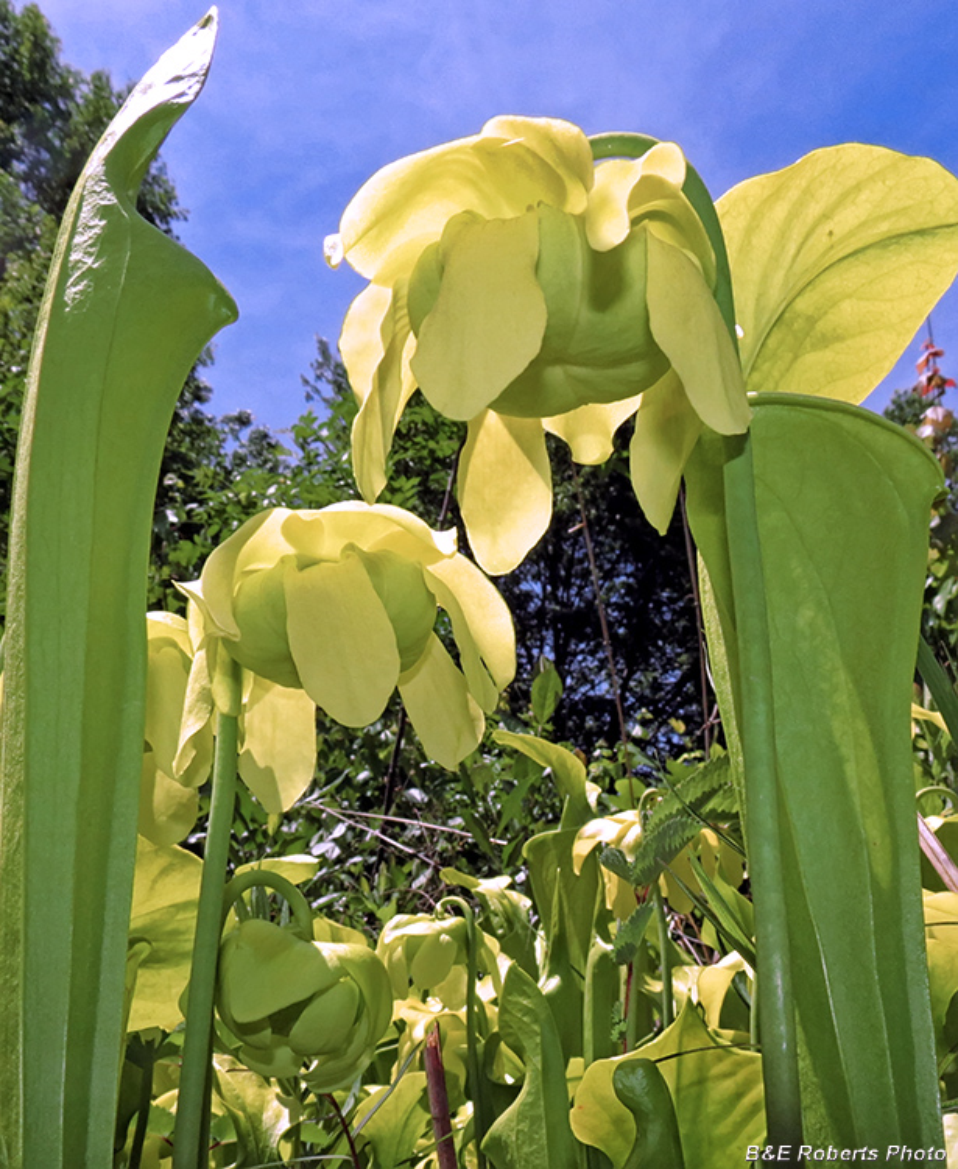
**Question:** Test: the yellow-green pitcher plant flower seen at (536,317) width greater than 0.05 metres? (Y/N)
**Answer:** Y

